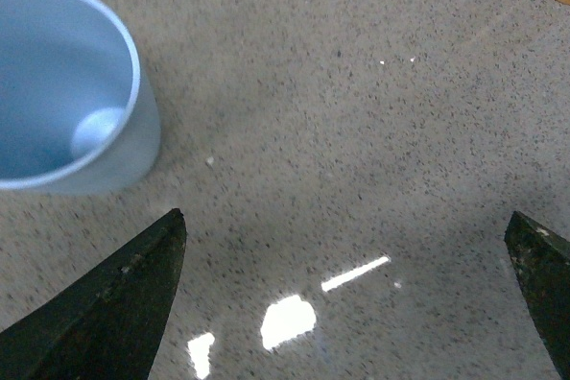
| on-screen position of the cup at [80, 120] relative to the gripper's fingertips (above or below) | Above. |
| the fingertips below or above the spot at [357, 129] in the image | Below. |
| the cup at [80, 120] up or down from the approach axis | Down. |
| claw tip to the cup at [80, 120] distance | 7.8 inches. |
